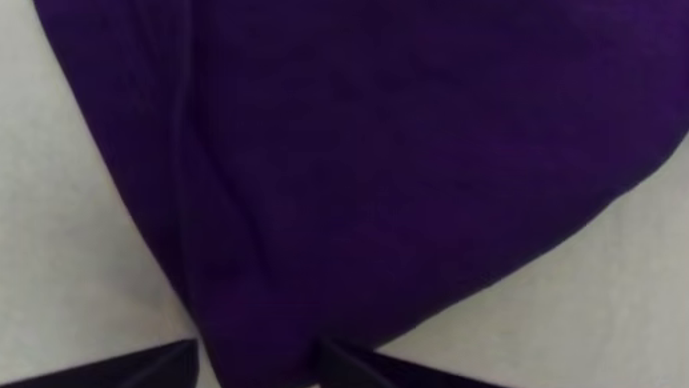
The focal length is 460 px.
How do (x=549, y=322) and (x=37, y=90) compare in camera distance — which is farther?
(x=549, y=322)

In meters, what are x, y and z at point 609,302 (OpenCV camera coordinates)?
(0.114, 0.041, 0.167)

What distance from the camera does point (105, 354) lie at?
11.3 centimetres

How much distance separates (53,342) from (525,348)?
0.521ft

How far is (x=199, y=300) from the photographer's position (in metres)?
0.116

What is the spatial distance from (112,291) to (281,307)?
0.157 feet

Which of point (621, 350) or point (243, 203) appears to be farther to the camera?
point (621, 350)

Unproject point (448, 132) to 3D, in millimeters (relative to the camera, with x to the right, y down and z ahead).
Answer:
(32, -19, 139)

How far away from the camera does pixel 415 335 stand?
0.454 ft

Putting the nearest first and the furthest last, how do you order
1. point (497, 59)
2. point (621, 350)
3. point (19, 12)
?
point (19, 12)
point (497, 59)
point (621, 350)

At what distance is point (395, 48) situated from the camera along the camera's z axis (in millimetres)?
134

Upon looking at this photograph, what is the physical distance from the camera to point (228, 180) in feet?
0.391

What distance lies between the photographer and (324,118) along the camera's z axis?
0.128 metres

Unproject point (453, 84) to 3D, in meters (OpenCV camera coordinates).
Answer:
(0.035, -0.034, 0.139)

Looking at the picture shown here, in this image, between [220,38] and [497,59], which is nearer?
[220,38]

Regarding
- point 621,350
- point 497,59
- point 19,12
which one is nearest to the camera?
point 19,12

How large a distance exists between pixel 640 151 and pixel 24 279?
0.228m

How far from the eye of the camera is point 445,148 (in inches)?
5.42

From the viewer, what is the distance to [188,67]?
115mm

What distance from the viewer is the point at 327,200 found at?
0.127m

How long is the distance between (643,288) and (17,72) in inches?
9.92

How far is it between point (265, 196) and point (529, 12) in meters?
0.114

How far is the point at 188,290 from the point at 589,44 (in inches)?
6.66
